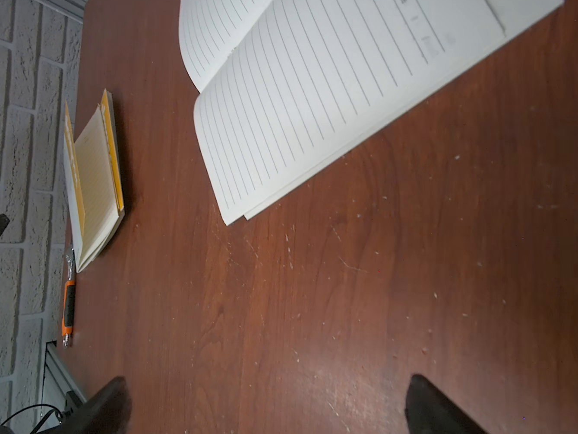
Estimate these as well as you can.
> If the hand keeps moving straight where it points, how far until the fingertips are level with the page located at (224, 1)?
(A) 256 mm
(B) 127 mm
(A)
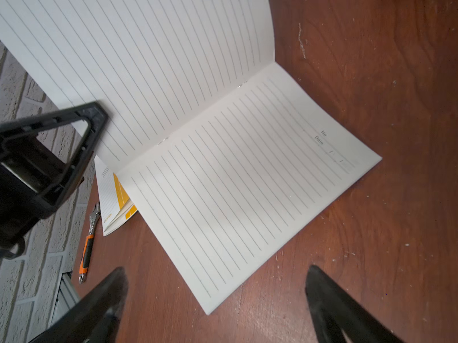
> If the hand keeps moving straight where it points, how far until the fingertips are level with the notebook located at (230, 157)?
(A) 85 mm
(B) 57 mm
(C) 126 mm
(C)
